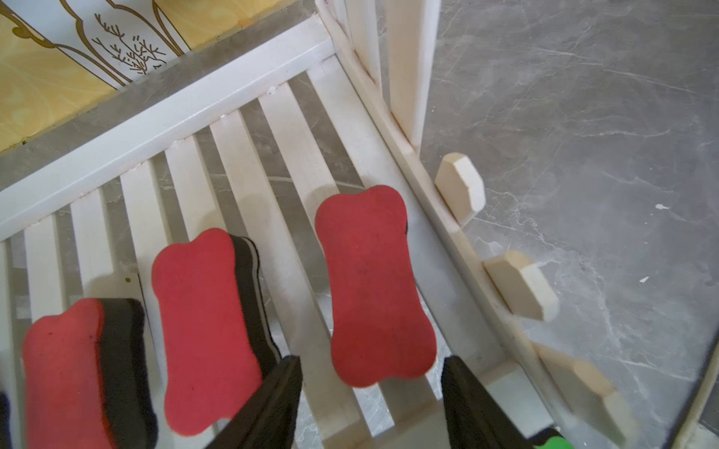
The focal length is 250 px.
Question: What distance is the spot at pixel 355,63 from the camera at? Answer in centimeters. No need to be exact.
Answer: 13 cm

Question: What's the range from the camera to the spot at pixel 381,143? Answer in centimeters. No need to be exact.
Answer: 13 cm

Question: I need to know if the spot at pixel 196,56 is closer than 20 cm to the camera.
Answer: no

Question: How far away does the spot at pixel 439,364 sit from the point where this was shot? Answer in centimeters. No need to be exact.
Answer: 10 cm

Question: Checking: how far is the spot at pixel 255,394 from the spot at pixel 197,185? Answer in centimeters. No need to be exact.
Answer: 12 cm

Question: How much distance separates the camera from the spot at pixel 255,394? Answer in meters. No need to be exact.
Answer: 0.07 m

